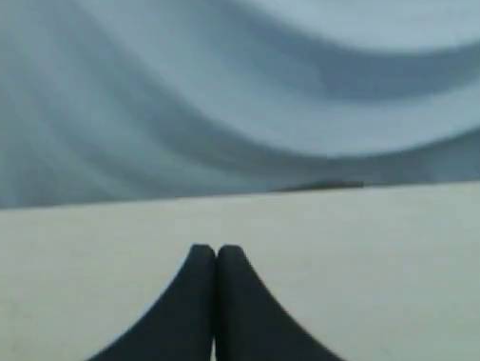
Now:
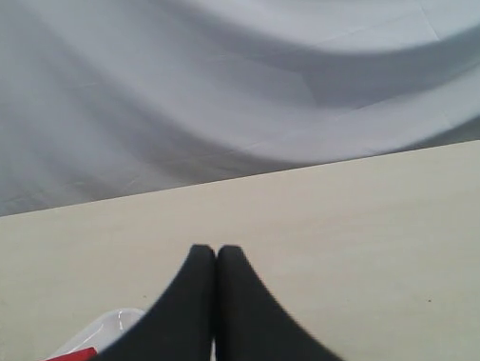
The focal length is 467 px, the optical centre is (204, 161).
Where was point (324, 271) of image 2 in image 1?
[319, 316]
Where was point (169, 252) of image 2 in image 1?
hidden
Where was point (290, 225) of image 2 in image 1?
[291, 258]
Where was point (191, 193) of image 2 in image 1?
[200, 206]
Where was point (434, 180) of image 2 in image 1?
[430, 222]
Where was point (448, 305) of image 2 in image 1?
out of view
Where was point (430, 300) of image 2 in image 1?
[410, 360]
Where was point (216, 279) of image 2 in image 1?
on the gripper
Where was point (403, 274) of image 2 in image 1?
[390, 329]
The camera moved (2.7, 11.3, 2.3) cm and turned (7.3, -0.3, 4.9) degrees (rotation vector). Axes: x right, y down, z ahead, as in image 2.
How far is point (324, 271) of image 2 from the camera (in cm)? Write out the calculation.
In image 1: (319, 316)
Lens distortion: small
Corrected for the turn = (319, 316) rotated by (-7.3, 0.3, -4.9) degrees = (344, 374)
Parallax in y = 374 - 271 = 103 px
Pixels from centre = 374 - 161 = 213 px
Depth = (focal length * move down - pixels from centre * move ahead) / parallax = (467 * 11.3 - 213 * 2.3) / 103 = (5277.1 - 489.9) / 103 = 4787.2 / 103 = 46.5 cm
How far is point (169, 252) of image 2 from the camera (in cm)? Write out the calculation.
In image 1: hidden, so can't triangulate
Depth ~ 54.6 cm
